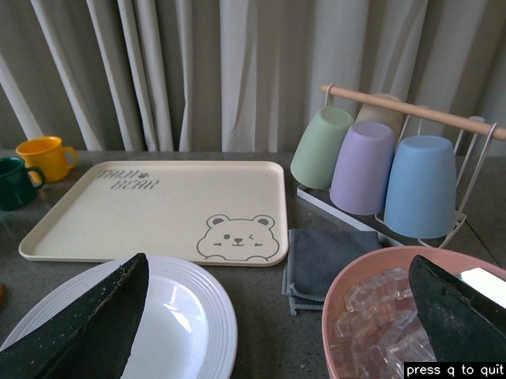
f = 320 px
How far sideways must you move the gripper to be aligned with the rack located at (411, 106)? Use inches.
right 7.8
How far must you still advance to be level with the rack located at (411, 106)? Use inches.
13.3
